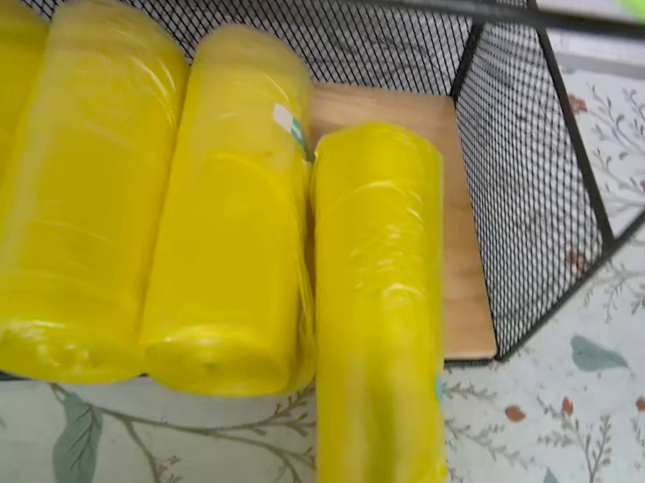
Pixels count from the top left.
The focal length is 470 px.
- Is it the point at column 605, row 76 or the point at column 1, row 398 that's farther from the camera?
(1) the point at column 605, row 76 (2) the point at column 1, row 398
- (1)
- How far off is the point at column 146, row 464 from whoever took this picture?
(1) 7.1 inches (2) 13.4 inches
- (1)
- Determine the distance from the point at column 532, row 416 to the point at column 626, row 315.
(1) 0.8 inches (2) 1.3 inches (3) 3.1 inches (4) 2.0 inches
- (3)
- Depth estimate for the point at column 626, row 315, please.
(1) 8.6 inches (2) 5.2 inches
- (1)
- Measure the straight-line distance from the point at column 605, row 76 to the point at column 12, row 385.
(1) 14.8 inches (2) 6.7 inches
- (1)
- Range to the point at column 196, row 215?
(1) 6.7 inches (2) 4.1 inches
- (1)
